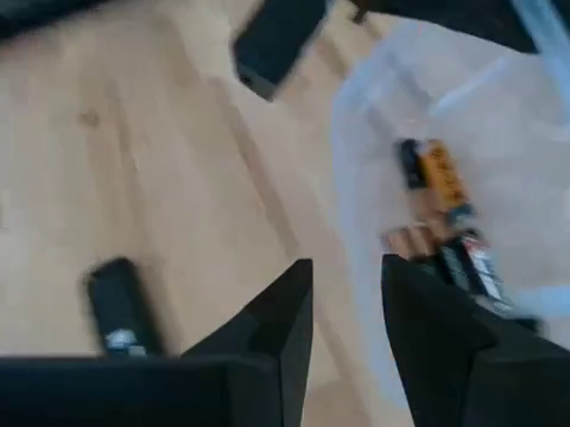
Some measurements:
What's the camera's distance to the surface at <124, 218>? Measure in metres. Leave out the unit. 0.336
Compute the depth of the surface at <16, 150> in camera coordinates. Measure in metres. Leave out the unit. 0.382
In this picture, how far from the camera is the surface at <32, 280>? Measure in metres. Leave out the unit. 0.324
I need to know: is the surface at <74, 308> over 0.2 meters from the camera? Yes.
